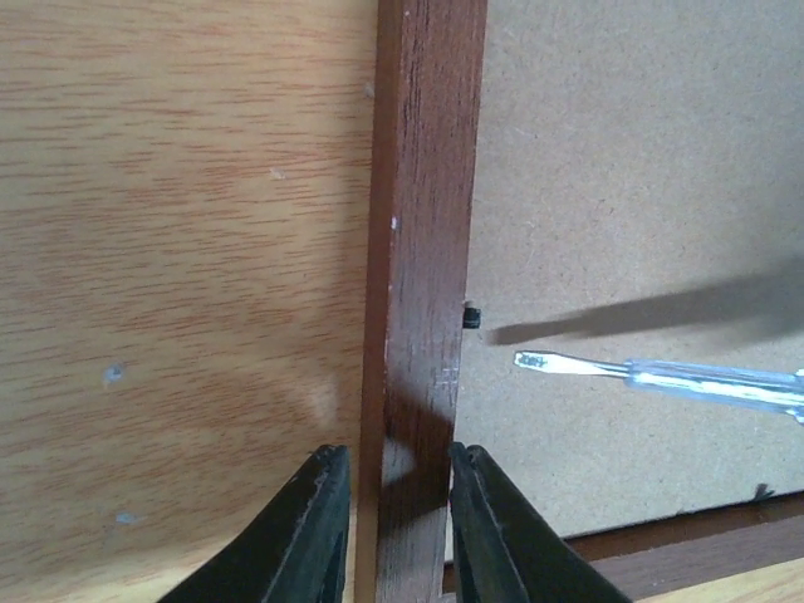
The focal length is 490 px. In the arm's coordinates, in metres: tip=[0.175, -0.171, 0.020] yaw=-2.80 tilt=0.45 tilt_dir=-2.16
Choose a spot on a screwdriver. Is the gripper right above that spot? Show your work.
Screwdriver: pixel (653, 372)
Where the gripper would land: (401, 471)
Offset right in the image ~ 0.065 m
Offset up in the image ~ 0.012 m
Image right, in the arm's axes = (cos(yaw), sin(yaw)) = (cos(-2.80), sin(-2.80)) = (-0.942, -0.335)
Image up, in the arm's axes = (-sin(yaw), cos(yaw)) = (0.335, -0.942)
Move = offset right * image right + offset up * image up = 0.065 * (-0.942, -0.335) + 0.012 * (0.335, -0.942) = (-0.057, -0.033) m
Goal = tip + move = (0.175, -0.171) + (-0.057, -0.033) = (0.118, -0.204) m
Distance to move = sqrt((-0.057)**2 + (-0.033)**2) = 0.066 m
Lined up (within 0.02 m)? 0.066 >= 0.02, so no
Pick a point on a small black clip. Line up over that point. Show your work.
Small black clip: pixel (474, 318)
Where the gripper would land: (401, 471)
Offset right in the image ~ 0.017 m
Offset up in the image ~ 0.028 m
Image right, in the arm's axes = (cos(yaw), sin(yaw)) = (cos(-2.80), sin(-2.80)) = (-0.942, -0.335)
Image up, in the arm's axes = (-sin(yaw), cos(yaw)) = (0.335, -0.942)
Move = offset right * image right + offset up * image up = 0.017 * (-0.942, -0.335) + 0.028 * (0.335, -0.942) = (-0.007, -0.032) m
Goal = tip + move = (0.175, -0.171) + (-0.007, -0.032) = (0.168, -0.203) m
Distance to move = sqrt((-0.007)**2 + (-0.032)**2) = 0.033 m
Lined up to begin with (within 0.02 m)? 0.033 >= 0.02, so no
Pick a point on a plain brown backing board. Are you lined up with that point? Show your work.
Plain brown backing board: pixel (628, 151)
Where the gripper would land: (401, 471)
Offset right in the image ~ 0.055 m
Offset up in the image ~ 0.063 m
Image right, in the arm's axes = (cos(yaw), sin(yaw)) = (cos(-2.80), sin(-2.80)) = (-0.942, -0.335)
Image up, in the arm's axes = (-sin(yaw), cos(yaw)) = (0.335, -0.942)
Move = offset right * image right + offset up * image up = 0.055 * (-0.942, -0.335) + 0.063 * (0.335, -0.942) = (-0.031, -0.078) m
Goal = tip + move = (0.175, -0.171) + (-0.031, -0.078) = (0.144, -0.249) m
Distance to move = sqrt((-0.031)**2 + (-0.078)**2) = 0.084 m
Lined up (within 0.02 m)? 0.084 >= 0.02, so no
